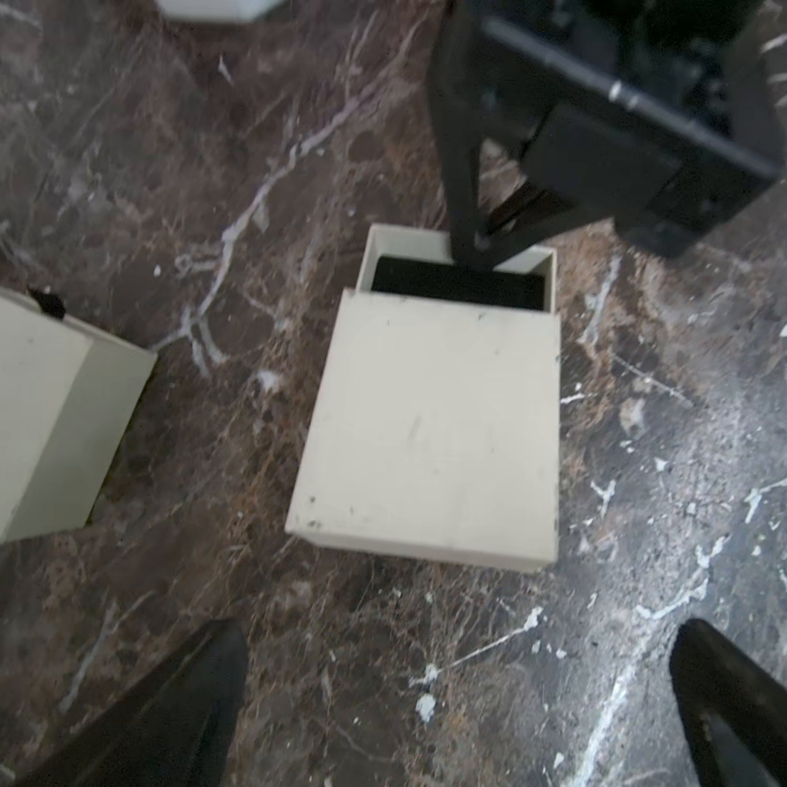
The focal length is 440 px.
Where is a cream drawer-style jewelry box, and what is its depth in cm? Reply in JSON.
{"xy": [432, 423], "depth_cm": 13.8}
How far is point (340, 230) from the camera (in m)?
0.21
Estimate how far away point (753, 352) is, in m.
0.20
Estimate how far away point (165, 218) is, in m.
0.21
